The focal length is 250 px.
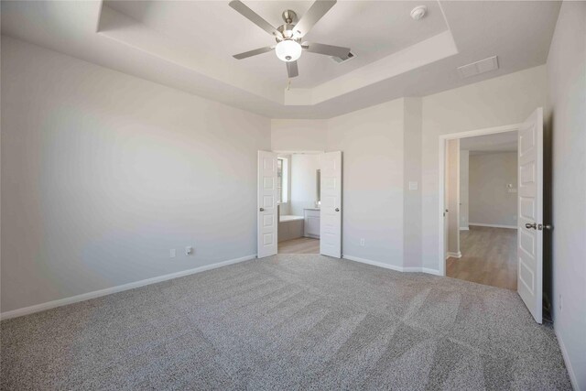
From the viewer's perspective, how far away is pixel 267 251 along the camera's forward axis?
477 centimetres

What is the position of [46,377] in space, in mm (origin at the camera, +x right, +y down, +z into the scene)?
(-1683, 1242, 1680)

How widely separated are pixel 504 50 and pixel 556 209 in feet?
5.56

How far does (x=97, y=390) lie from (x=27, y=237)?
1.94 metres

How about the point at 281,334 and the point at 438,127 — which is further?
the point at 438,127

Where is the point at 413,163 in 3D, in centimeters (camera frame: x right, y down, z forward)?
(188, -50, 385)

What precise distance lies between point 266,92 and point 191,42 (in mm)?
1254

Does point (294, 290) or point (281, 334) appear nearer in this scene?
point (281, 334)

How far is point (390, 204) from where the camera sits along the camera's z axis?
13.2 feet

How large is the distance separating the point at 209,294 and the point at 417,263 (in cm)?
309

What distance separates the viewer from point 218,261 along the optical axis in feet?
13.4

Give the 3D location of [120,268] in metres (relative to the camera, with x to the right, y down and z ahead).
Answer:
(-2.18, 0.92, 3.11)

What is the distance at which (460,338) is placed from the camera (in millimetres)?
2094

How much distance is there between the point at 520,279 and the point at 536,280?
64cm

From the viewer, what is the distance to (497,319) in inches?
94.3

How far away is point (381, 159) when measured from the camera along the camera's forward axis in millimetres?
4129

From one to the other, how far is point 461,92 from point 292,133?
279 cm

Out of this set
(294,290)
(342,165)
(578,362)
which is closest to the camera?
(578,362)

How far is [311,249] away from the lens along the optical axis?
5406 millimetres

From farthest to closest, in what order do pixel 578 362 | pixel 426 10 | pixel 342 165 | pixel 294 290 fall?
1. pixel 342 165
2. pixel 294 290
3. pixel 426 10
4. pixel 578 362

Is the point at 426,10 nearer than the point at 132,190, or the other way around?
the point at 426,10

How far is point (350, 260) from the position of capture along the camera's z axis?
450 cm

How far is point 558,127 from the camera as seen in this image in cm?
210
